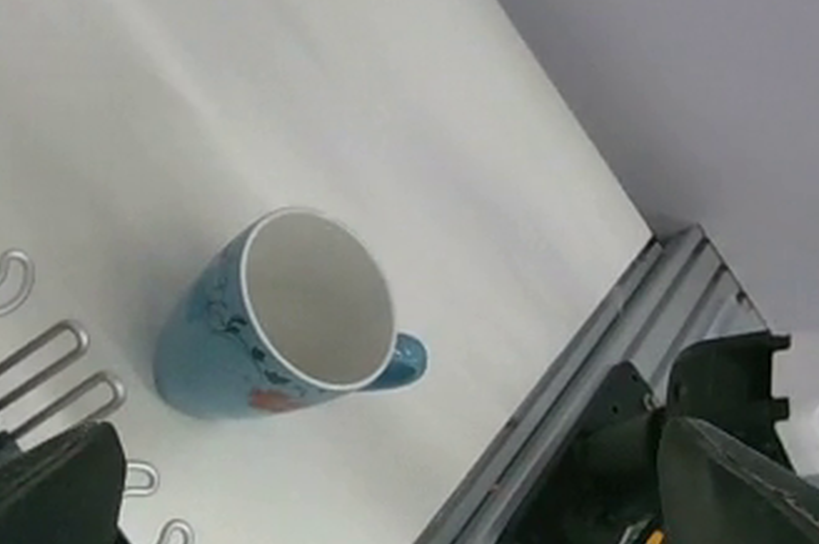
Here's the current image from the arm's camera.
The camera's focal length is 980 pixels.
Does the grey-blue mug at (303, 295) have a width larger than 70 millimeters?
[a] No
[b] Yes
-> [b]
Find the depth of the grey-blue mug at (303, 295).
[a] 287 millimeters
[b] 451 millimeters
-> [b]
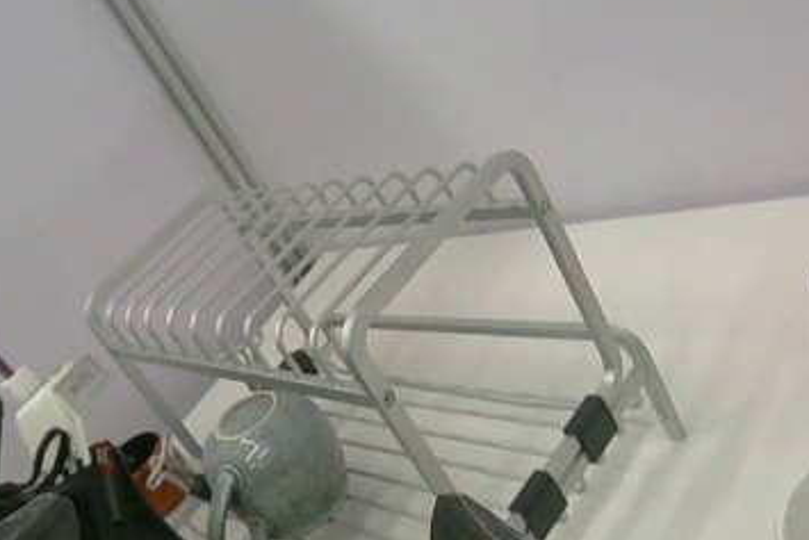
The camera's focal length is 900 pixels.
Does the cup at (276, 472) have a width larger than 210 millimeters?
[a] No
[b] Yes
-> [a]
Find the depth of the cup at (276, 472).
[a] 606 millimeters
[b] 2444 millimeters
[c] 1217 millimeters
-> [a]
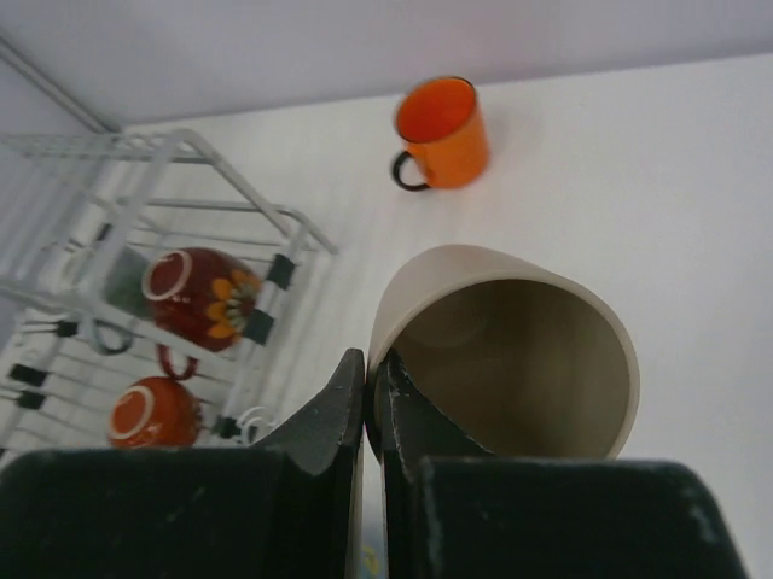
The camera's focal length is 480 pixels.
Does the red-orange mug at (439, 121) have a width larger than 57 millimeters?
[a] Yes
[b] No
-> [a]
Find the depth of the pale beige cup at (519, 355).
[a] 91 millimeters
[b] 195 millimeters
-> [b]
